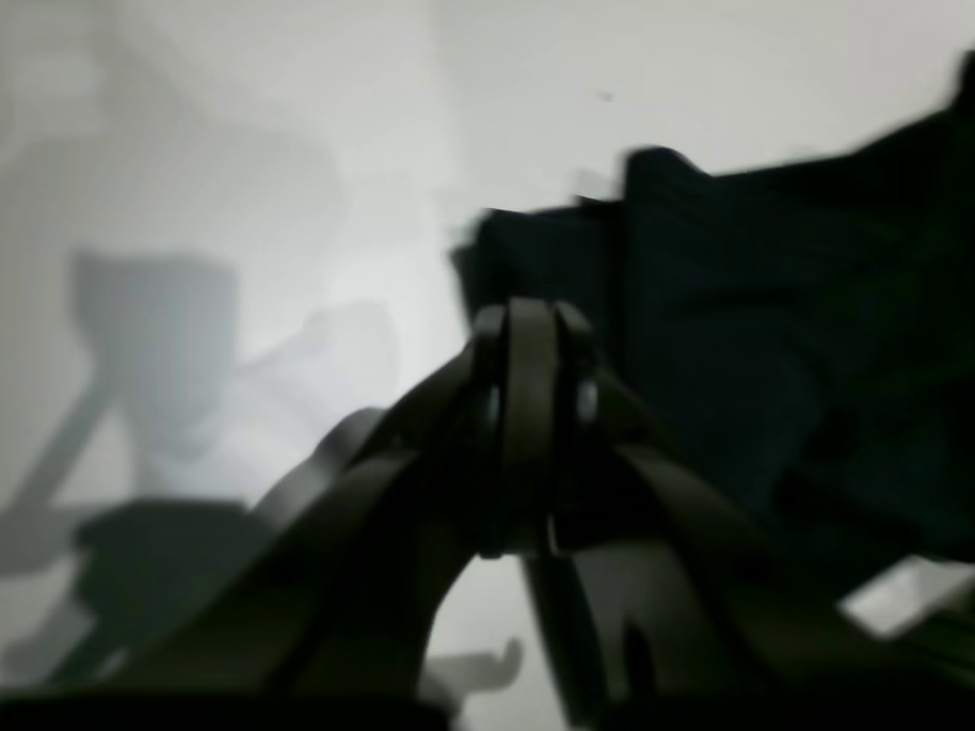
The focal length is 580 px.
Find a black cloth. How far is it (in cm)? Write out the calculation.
Location: (832, 302)
Edge pixels: (760, 170), (889, 563)
Apparent size = sqrt((889 - 760)^2 + (563 - 170)^2) = 414 px
Physical size ≈ 20.4 cm
Depth = focal length * physical size / apparent size = 580 * 20.4 / 414 = 28.6 cm
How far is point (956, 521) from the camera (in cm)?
30.3
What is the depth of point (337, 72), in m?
0.231
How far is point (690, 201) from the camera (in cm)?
26.9
